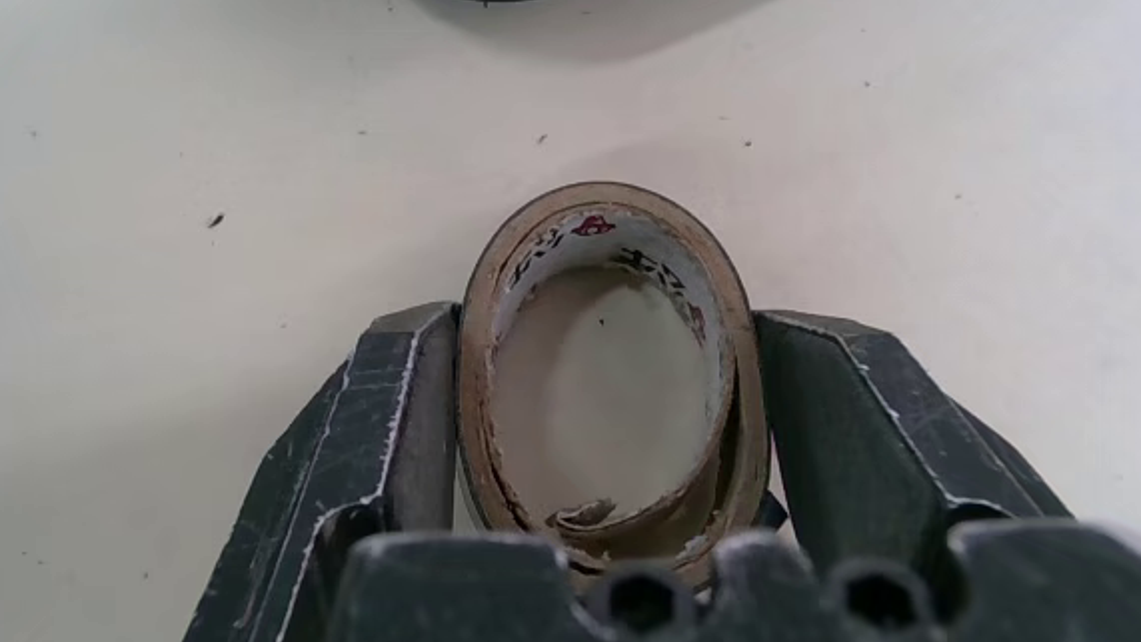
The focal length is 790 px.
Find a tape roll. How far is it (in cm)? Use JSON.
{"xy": [592, 223], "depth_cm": 11.3}
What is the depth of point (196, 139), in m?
0.133
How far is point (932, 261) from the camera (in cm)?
13.1
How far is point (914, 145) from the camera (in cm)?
14.0
